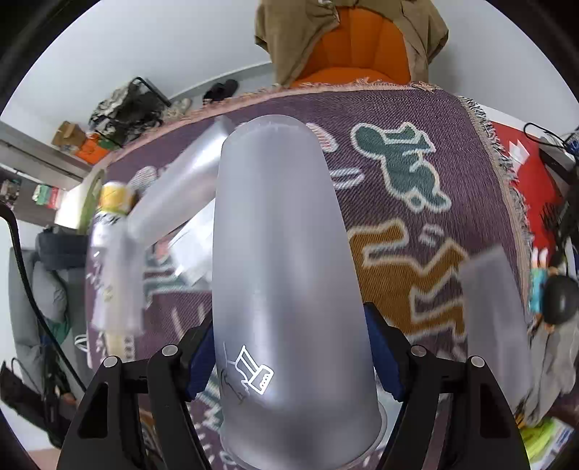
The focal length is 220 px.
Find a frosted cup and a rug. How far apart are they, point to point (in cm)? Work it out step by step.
Frosted cup: at (285, 274), depth ≈ 8.8 cm
Rug: at (452, 188), depth ≈ 21.3 cm
Difference across the image ≈ 21.3 cm
Depth difference = 21.3 − 8.8 = 12.5 cm
Straight-line distance = √(difference across the image² + depth difference²) = √(21.3² + 12.5²) = 24.7 cm
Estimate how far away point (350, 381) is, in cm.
7.5
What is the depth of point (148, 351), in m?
0.274
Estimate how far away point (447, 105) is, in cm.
22.5
